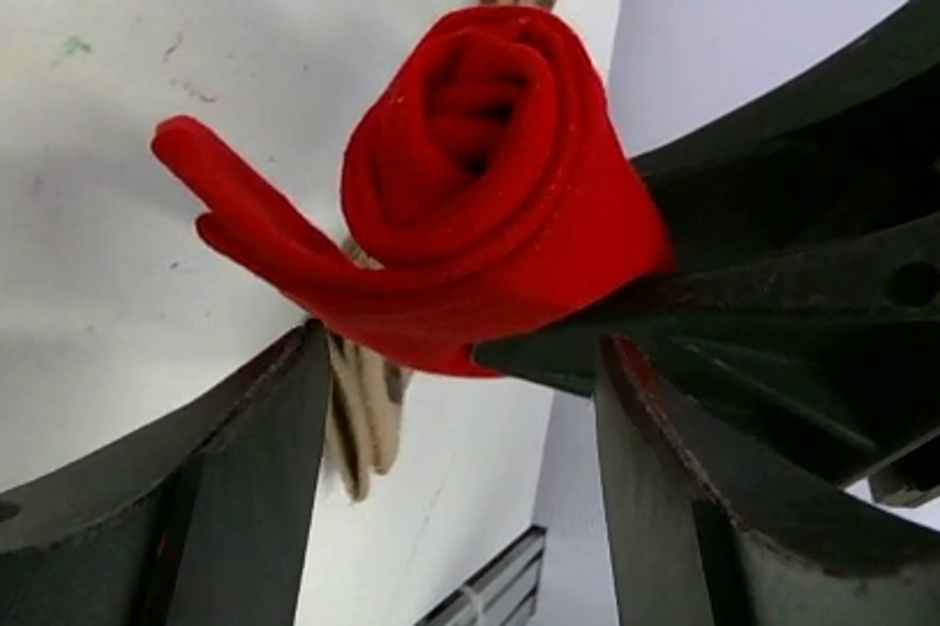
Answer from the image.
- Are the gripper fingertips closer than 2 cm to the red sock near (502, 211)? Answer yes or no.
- No
